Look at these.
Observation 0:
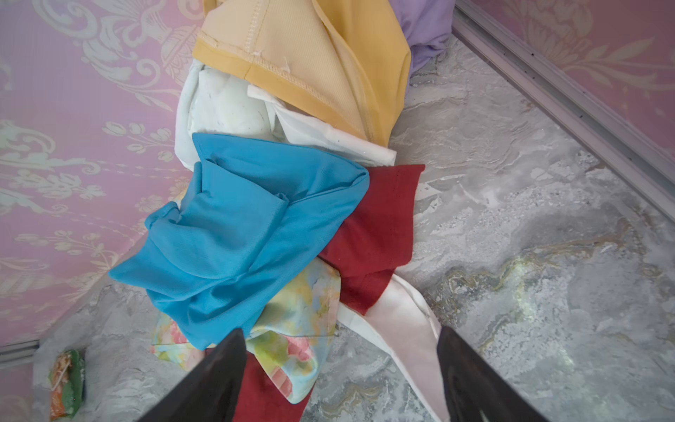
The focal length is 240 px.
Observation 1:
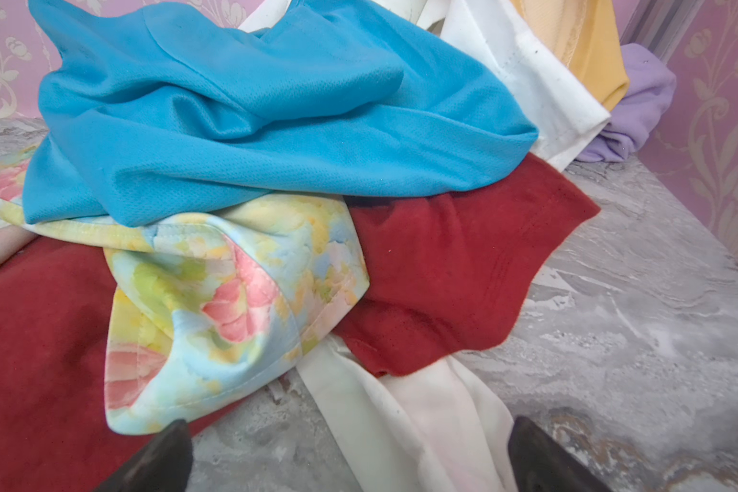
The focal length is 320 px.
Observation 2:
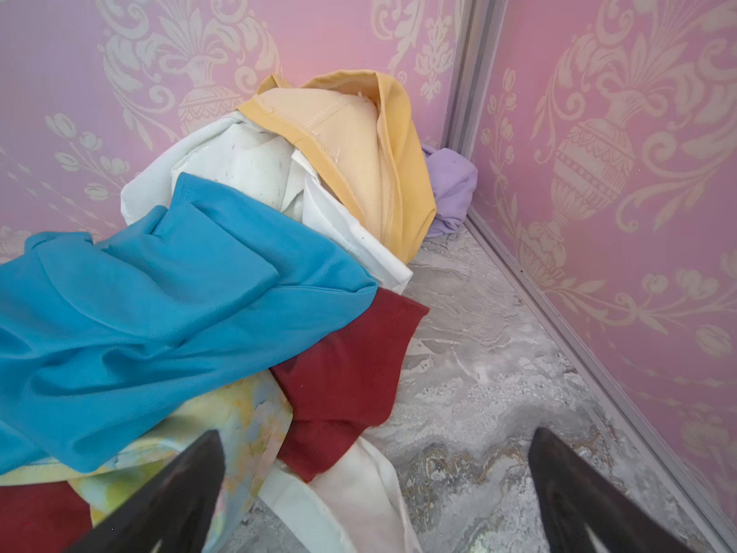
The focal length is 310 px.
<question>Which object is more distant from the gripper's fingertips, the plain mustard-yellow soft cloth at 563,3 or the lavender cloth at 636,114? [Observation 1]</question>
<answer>the lavender cloth</answer>
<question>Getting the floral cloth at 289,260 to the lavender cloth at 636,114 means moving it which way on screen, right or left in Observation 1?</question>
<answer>right</answer>
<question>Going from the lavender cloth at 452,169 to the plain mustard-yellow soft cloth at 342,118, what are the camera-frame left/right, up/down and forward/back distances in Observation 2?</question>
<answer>left: 128 millimeters; up: 4 millimeters; back: 125 millimeters</answer>
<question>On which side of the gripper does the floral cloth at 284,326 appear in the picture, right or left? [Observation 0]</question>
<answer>left</answer>
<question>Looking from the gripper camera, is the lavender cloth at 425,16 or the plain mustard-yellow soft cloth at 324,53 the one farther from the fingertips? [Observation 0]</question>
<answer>the lavender cloth</answer>
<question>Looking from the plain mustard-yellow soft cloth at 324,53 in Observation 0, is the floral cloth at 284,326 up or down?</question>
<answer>down</answer>
